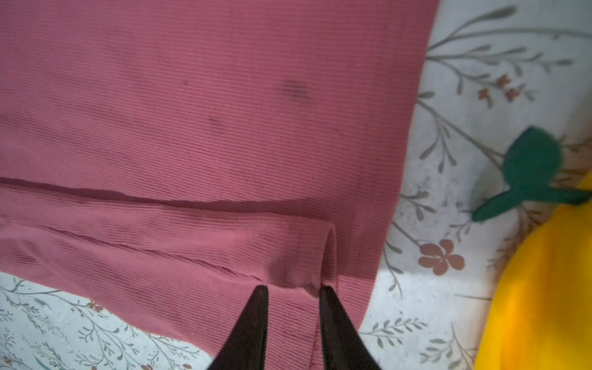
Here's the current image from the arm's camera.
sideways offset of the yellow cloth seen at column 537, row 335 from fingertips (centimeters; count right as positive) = +9.5
